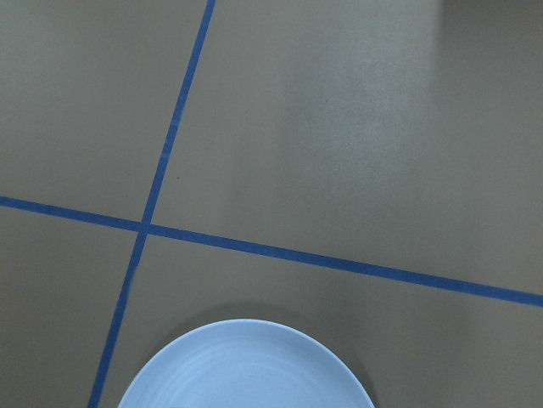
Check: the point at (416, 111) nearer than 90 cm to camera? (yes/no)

Yes

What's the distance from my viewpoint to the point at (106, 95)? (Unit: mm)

Close to 437 mm.

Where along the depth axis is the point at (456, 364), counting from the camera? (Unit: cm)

33.3 cm, roughly.

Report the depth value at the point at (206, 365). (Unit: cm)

Somewhere near 34.4 cm.

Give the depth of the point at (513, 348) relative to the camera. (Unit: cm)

About 33.1 cm from the camera.

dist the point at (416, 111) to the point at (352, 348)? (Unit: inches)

approx 9.3 in

